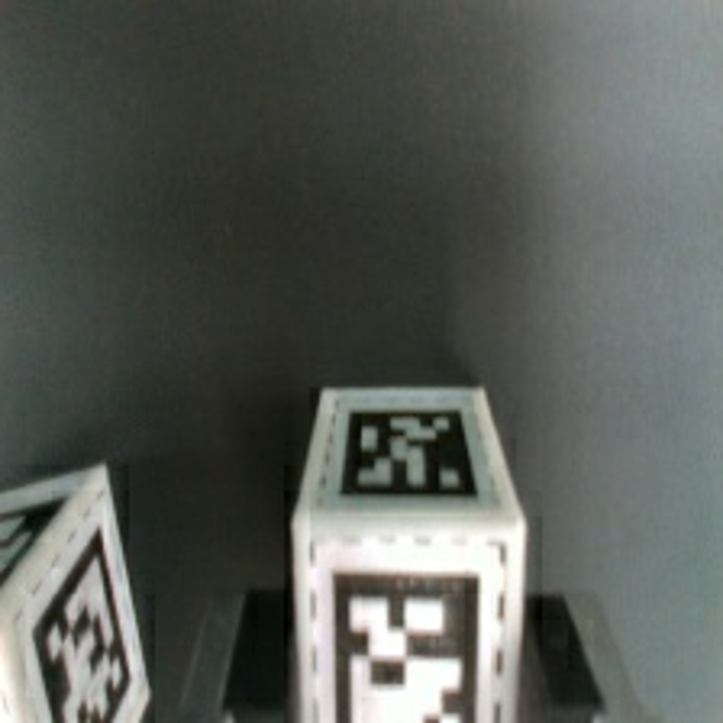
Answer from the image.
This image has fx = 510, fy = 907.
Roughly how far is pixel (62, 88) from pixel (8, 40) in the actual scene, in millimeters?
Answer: ~10 millimeters
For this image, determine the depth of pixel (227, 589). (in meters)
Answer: ~0.104 meters
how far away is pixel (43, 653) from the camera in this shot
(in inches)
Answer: ~3.2 inches
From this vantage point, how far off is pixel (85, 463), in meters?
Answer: ~0.100 meters
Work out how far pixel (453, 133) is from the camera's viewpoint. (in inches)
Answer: ~3.5 inches
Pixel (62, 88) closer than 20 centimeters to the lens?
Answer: yes
